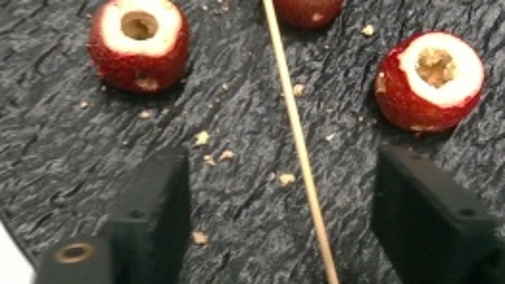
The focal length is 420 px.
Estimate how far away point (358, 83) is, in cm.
14.2
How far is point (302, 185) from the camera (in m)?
0.130
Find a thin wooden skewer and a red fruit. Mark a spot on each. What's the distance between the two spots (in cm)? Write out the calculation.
Thin wooden skewer: pixel (277, 37), depth ≈ 13.9 cm
Red fruit: pixel (139, 29), depth ≈ 13.0 cm
Gap in the image plane ≈ 4.4 cm
Depth gap = 13.9 − 13.0 = 0.9 cm
Straight-line distance = √(gap in the image plane² + depth gap²) = √(4.4² + 0.9²) = 4.5 cm
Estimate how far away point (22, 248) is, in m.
0.110
